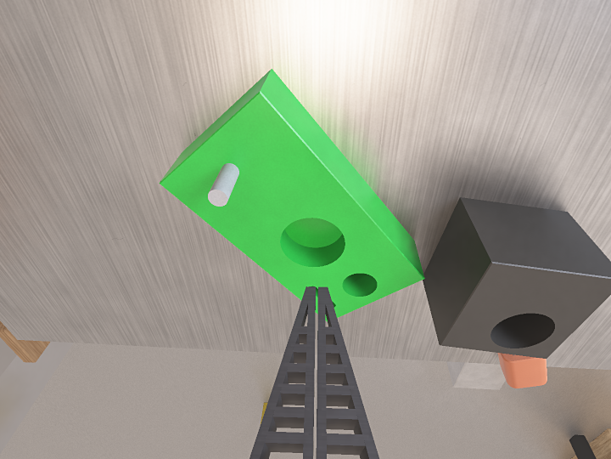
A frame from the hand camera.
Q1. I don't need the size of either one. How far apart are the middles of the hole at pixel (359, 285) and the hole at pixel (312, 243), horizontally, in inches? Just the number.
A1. 1.6

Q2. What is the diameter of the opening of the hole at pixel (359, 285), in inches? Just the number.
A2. 0.8

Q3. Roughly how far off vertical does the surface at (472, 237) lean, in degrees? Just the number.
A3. 0

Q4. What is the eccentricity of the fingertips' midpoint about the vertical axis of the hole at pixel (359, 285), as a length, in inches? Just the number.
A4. 2.0

